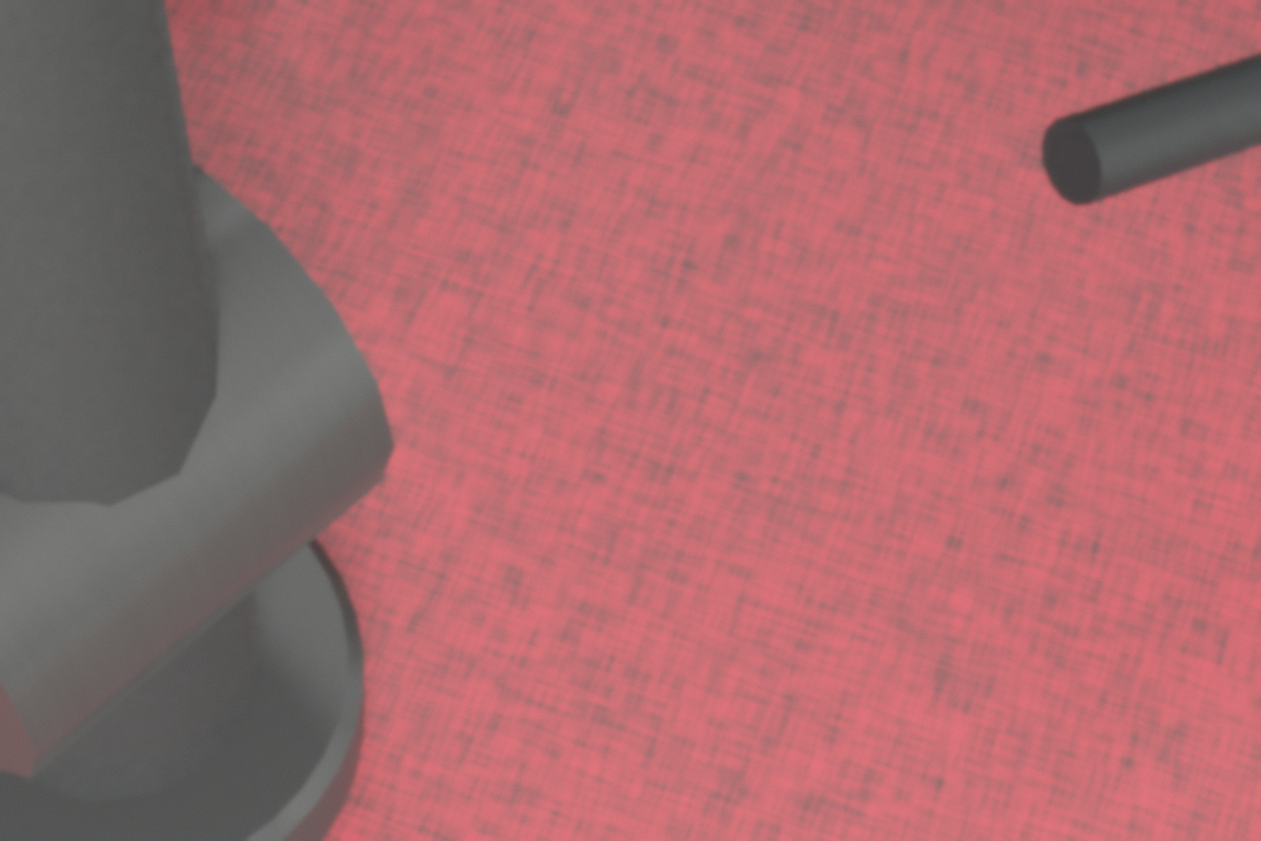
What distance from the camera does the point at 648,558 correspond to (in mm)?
779

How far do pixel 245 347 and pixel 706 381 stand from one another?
235 mm

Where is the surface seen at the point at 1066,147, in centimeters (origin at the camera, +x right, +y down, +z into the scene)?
(10.3, -6.5, 68.8)

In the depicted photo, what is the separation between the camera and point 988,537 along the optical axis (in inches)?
31.09

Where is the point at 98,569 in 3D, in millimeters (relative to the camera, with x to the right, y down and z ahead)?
(-107, 30, 582)

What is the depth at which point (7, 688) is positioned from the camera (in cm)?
57.4

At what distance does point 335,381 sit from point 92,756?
0.125 metres

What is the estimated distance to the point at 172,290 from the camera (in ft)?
1.809

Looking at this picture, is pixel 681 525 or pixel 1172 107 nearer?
pixel 1172 107

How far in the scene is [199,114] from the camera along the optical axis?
33.23 inches

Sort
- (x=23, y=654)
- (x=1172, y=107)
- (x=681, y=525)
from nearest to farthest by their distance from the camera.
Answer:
(x=23, y=654) < (x=1172, y=107) < (x=681, y=525)

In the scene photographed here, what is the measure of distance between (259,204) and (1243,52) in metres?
0.302

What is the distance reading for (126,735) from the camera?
0.667 metres

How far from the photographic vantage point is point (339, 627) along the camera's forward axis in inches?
28.47

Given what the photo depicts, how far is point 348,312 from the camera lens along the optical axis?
813 mm

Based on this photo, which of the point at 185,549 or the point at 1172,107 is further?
the point at 1172,107

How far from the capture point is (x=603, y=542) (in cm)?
78.1

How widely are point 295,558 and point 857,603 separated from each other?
0.153 metres

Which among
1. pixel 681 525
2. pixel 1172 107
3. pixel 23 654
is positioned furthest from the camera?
pixel 681 525

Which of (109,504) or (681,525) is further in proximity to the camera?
(681,525)

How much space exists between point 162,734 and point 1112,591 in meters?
0.265

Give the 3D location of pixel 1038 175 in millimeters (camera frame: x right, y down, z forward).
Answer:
(120, -72, 854)

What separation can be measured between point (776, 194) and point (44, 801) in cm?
28.4
